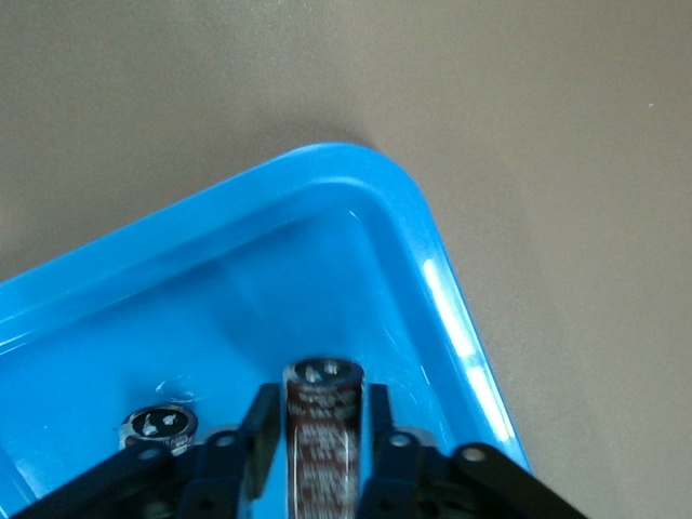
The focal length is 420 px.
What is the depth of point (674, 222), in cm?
18.1
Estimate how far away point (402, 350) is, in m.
0.19
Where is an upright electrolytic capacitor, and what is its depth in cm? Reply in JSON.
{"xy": [321, 427], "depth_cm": 14.2}
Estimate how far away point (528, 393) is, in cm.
19.5
